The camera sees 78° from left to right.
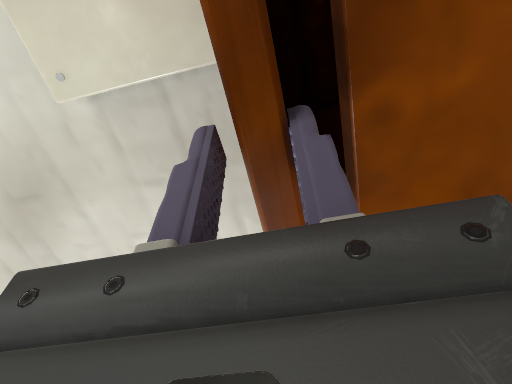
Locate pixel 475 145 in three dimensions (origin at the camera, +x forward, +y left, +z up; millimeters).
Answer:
(144, -100, 21)

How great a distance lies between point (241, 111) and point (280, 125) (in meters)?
0.017

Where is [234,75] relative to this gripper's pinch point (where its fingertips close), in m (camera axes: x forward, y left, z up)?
(-0.032, 0.008, 0.016)

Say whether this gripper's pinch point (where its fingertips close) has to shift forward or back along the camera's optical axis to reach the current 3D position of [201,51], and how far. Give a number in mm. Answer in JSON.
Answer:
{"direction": "forward", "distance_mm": 366}

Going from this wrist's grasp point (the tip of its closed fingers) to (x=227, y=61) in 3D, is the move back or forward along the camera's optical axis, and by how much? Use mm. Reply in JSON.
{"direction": "back", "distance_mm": 35}

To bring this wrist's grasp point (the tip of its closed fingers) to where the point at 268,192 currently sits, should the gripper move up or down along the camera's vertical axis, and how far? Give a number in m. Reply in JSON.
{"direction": "down", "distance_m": 0.028}

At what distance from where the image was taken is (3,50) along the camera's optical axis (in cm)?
55.1

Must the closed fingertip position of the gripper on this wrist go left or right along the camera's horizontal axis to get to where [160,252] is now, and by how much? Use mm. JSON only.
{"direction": "left", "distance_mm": 21}

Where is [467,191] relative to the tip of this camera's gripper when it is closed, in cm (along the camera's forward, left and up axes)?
(0.6, -10.5, -2.7)

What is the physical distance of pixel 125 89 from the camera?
59.7 centimetres

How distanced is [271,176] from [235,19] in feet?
0.207

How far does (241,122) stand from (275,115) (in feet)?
0.046

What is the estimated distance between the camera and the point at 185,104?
2.020 feet

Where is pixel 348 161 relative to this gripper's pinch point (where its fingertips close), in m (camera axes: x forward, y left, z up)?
(0.005, -0.046, -0.012)

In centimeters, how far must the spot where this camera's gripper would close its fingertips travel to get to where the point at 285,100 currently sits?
40.3

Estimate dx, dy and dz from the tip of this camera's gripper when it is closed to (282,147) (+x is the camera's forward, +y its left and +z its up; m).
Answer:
(-0.017, -0.012, -0.009)

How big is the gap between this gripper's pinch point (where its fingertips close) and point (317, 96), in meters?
0.415

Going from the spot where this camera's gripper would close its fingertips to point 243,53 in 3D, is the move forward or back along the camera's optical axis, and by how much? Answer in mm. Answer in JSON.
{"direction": "back", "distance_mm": 36}

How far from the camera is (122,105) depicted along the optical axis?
0.611m

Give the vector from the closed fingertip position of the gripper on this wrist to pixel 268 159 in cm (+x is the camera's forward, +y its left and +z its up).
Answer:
(-1.4, -0.6, -1.3)
